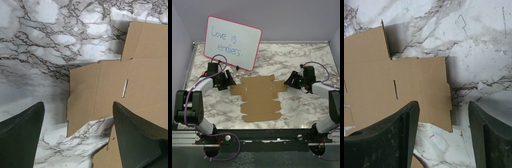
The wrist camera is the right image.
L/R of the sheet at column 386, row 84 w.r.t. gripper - Left
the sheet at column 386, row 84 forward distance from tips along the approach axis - 2.8 in
